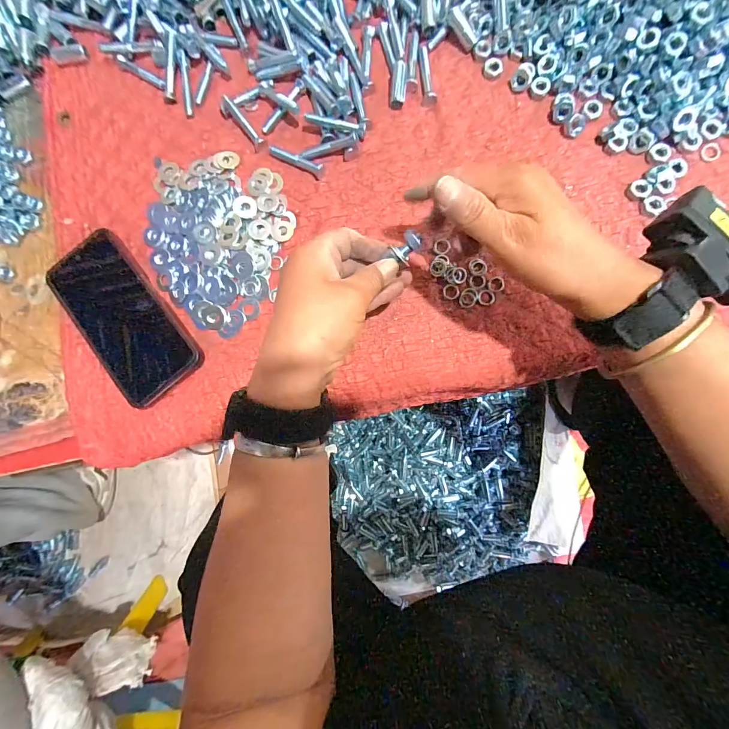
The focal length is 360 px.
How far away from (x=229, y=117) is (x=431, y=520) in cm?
67.4

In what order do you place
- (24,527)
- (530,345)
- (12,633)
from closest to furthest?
(530,345) < (24,527) < (12,633)

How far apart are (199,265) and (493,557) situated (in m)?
0.700

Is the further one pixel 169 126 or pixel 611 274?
pixel 169 126

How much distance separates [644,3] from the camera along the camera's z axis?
0.933ft

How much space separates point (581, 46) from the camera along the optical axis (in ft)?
1.017

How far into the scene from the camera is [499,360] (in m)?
0.311

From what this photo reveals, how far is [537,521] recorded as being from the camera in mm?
646

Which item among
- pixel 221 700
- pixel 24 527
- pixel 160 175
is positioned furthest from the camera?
pixel 24 527

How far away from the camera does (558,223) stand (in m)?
0.205

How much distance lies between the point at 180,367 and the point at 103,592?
779 millimetres

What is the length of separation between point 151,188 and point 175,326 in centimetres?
14.6

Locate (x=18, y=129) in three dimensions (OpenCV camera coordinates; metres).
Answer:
(-0.370, -0.251, 0.380)

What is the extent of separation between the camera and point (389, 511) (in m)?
0.697

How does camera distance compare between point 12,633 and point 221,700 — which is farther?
point 12,633

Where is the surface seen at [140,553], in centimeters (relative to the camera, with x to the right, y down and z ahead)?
(-50.1, 42.2, 79.7)

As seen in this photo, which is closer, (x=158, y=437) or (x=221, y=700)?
(x=221, y=700)

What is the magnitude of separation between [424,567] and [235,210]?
27.63 inches

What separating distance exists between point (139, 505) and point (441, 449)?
680 millimetres

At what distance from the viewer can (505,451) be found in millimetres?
666

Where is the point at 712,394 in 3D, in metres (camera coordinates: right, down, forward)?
(0.197, 0.017, 0.202)

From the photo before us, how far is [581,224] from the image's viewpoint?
0.213 metres

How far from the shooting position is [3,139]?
37.8cm
